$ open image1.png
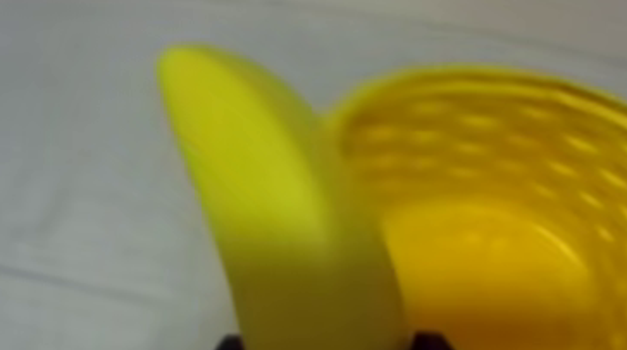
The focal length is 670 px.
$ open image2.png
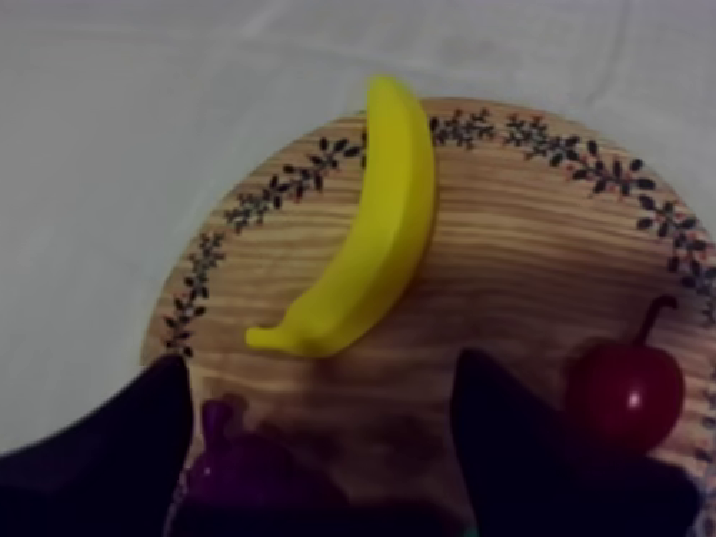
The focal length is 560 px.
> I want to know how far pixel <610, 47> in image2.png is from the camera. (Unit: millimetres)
252 millimetres
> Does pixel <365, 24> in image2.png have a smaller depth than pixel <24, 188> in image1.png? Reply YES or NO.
YES
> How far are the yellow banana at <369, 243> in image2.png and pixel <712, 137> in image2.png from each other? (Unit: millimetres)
176 millimetres
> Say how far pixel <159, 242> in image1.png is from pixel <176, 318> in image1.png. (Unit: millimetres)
44 millimetres
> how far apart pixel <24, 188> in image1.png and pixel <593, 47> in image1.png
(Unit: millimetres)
362 millimetres
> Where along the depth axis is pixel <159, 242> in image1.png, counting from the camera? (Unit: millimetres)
354 millimetres
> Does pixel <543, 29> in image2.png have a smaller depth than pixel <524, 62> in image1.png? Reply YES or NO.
YES
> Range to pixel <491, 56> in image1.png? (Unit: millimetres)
401 millimetres
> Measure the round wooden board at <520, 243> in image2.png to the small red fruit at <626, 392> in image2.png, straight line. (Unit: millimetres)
86 millimetres
